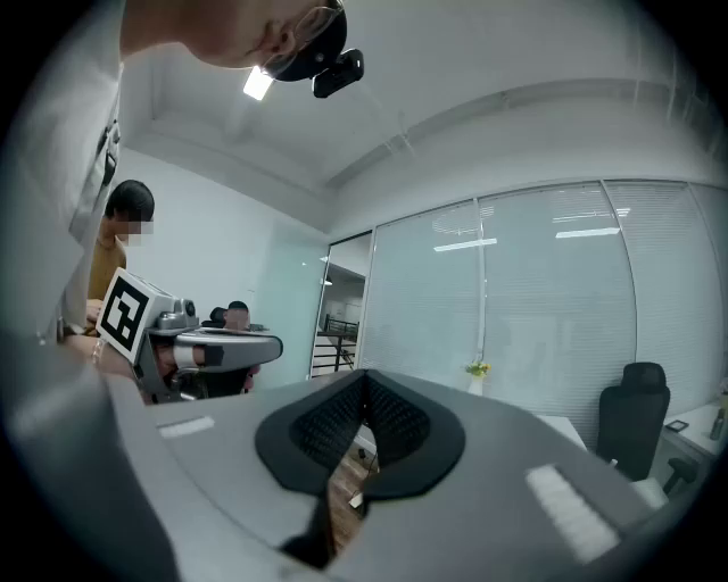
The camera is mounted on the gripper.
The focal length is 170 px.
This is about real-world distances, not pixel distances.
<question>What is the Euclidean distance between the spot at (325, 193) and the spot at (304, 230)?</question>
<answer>About 0.86m.</answer>
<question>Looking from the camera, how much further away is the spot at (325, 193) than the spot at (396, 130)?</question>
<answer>About 1.04m.</answer>
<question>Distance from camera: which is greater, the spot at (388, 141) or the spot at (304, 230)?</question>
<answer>The spot at (304, 230).</answer>
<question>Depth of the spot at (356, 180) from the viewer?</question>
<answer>About 2.58m.</answer>
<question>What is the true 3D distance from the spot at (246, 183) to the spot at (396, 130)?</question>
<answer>About 1.98m.</answer>
